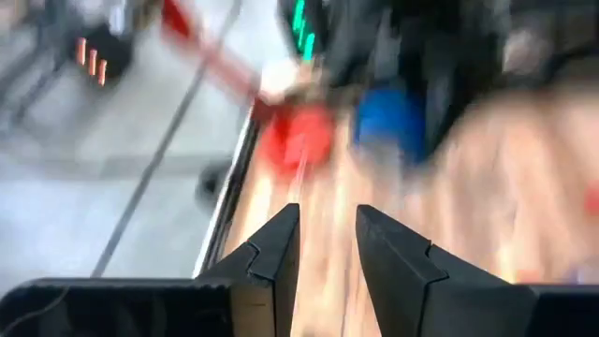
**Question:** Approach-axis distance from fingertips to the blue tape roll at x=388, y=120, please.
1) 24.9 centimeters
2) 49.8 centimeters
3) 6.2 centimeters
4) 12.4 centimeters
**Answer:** 4

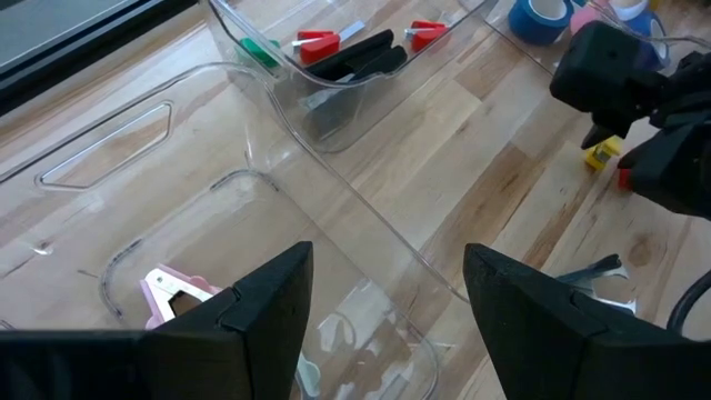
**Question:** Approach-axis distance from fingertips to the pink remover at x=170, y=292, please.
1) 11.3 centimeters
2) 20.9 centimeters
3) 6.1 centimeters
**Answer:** 1

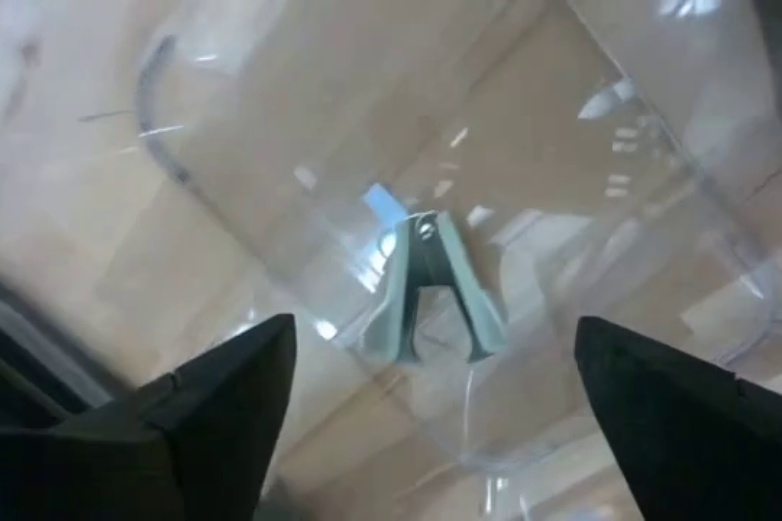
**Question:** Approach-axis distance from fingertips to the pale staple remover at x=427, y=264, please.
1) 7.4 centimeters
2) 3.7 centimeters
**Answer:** 1

